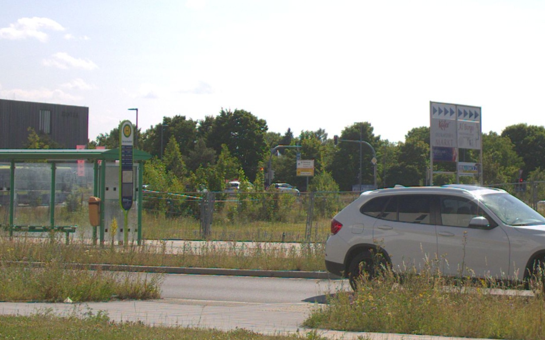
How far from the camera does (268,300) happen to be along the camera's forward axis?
67.9 ft

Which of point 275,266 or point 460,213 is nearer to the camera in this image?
point 460,213

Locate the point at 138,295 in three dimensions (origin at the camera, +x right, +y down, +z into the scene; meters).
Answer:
(-1.80, 1.67, 20.41)

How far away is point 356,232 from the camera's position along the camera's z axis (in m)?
21.3

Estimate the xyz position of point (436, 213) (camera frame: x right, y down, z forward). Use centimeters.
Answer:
(236, 63, 2188)

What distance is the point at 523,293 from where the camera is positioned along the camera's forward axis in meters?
17.3

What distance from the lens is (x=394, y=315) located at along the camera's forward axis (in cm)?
1580

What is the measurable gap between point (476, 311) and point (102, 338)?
5.04 metres

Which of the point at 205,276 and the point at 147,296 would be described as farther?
the point at 205,276

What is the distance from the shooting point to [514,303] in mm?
16720

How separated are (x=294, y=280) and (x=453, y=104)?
29.6 feet

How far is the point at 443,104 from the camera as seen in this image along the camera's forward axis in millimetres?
31991

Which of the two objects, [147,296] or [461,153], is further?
[461,153]

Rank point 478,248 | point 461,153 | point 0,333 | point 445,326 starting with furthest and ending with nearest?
1. point 461,153
2. point 478,248
3. point 445,326
4. point 0,333

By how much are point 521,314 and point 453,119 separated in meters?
17.5

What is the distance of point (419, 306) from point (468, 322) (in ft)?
2.90

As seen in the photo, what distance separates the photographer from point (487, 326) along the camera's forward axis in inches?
590

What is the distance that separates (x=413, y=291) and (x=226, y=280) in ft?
24.6

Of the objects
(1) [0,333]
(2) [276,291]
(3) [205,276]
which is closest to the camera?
(1) [0,333]

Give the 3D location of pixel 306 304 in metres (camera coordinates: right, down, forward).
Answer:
(0.43, 1.72, 19.54)

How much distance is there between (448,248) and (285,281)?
14.3 ft

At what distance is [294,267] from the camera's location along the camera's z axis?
25.9m

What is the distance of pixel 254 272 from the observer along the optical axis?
25870mm
